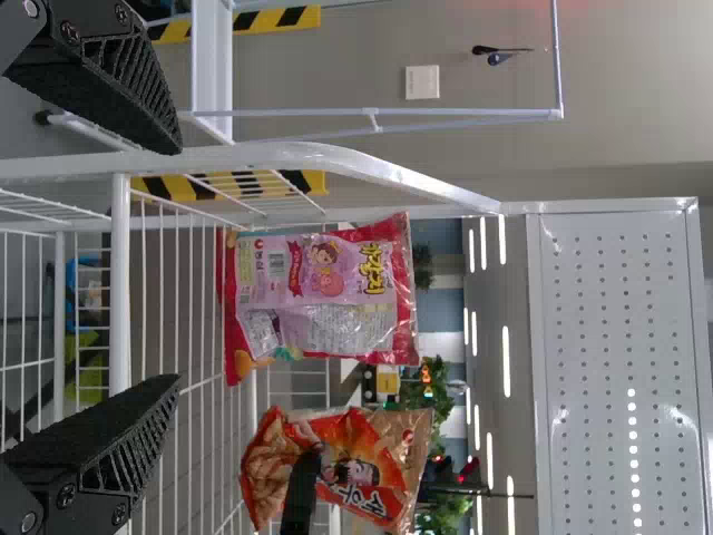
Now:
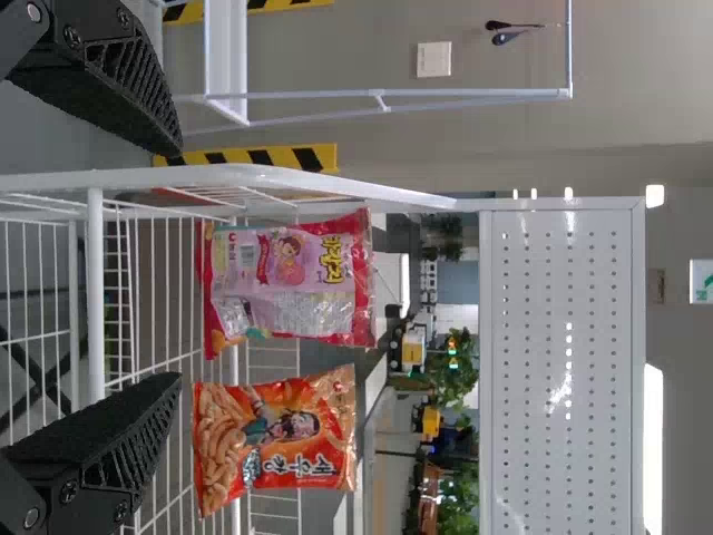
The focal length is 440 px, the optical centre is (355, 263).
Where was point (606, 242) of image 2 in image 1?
[661, 245]
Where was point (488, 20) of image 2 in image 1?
[475, 45]
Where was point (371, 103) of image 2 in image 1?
[363, 123]
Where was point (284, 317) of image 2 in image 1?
[320, 333]
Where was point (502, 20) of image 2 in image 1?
[490, 45]
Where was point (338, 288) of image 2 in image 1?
[379, 299]
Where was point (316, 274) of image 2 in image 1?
[356, 284]
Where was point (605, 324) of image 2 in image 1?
[665, 332]
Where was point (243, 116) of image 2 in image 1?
[228, 135]
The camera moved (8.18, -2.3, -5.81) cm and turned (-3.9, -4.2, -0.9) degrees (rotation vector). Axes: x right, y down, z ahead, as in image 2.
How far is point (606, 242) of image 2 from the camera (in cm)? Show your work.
Same point in image 1: (661, 245)
Lens distortion: small
Corrected for the turn = (661, 245) rotated by (3.9, 4.2, 0.9) degrees = (714, 218)
Parallax in x = 714 - 606 = 108 px
Pixels from centre = 714 - 355 = 359 px
Depth = (focal length * move right - pixels from centre * move ahead) / parallax = (440 * 8.18 - 359 * (-5.81)) / 108 = (3599.2 - (-2085.79)) / 108 = 5684.99 / 108 = 52.6 cm
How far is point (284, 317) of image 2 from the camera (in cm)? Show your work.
Same point in image 1: (320, 333)
Lens distortion: small
Corrected for the turn = (320, 333) rotated by (3.9, 4.2, 0.9) degrees = (352, 302)
Parallax in x = 352 - 284 = 68 px
Pixels from centre = 352 - 355 = -3 px
Depth = (focal length * move right - pixels from centre * move ahead) / parallax = (440 * 8.18 - (-3) * (-5.81)) / 68 = (3599.2 - 17.43) / 68 = 3581.77 / 68 = 52.7 cm
